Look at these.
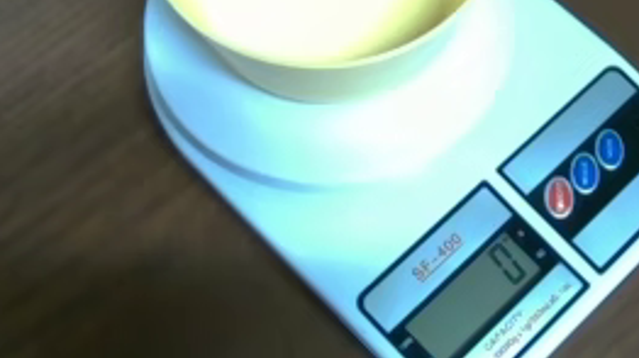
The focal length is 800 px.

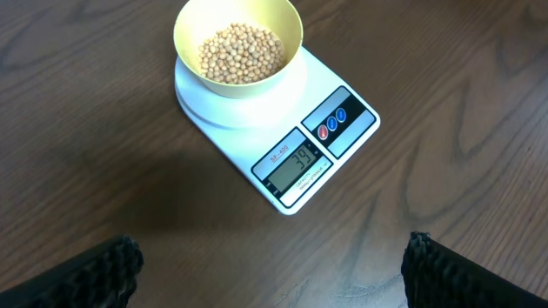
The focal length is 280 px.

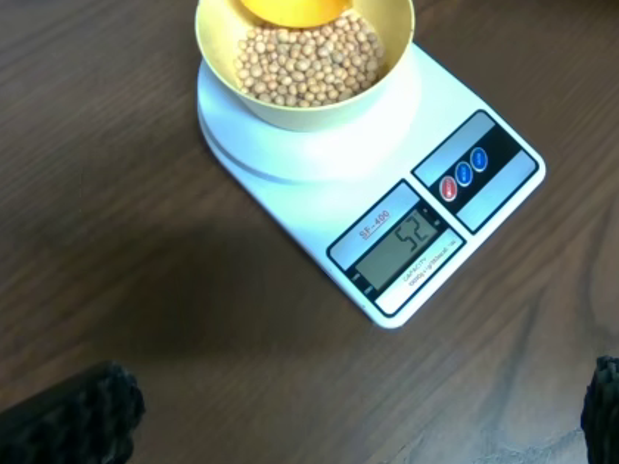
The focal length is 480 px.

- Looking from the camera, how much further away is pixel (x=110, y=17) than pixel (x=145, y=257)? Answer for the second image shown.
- by 9.6 cm
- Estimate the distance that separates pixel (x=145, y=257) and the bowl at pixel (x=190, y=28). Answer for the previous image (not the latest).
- roughly 22.8 cm
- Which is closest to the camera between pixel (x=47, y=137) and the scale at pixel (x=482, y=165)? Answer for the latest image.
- That would be the scale at pixel (x=482, y=165).
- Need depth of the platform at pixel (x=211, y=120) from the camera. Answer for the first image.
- Somewhere near 30.0 cm.
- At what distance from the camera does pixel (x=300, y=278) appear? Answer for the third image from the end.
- Roughly 30.7 cm.
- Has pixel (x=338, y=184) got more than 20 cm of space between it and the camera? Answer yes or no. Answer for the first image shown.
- Yes
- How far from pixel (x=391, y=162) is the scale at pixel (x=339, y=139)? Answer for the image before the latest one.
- My estimate is 6.5 cm.
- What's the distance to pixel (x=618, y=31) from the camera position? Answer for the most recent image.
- It's 33.7 cm away.
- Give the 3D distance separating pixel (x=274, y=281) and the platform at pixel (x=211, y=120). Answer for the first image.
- approx 6.5 cm
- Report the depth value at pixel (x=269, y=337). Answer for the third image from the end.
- The camera is 29.9 cm from pixel (x=269, y=337).
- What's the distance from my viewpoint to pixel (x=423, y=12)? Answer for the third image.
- That's 35.6 cm.
